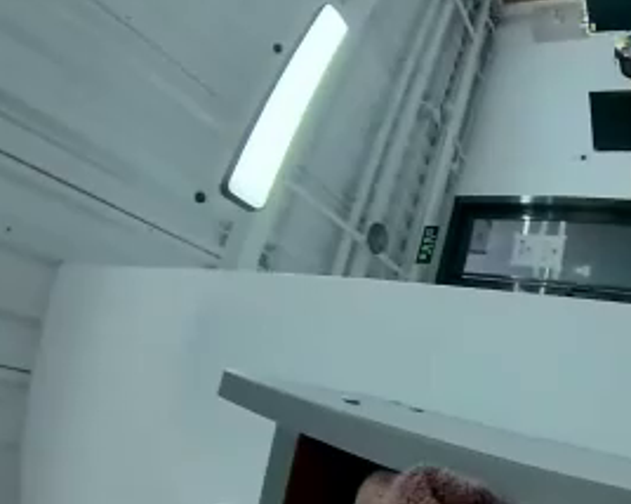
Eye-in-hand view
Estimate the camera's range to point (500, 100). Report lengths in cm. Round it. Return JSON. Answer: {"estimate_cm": 358}
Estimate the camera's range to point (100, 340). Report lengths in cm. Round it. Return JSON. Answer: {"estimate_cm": 68}
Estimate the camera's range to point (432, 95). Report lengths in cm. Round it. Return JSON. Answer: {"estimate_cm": 343}
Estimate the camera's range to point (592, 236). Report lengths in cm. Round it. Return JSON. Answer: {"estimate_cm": 242}
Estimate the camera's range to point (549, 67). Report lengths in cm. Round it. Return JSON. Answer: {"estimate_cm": 334}
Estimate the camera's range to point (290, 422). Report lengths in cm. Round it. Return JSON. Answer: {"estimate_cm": 11}
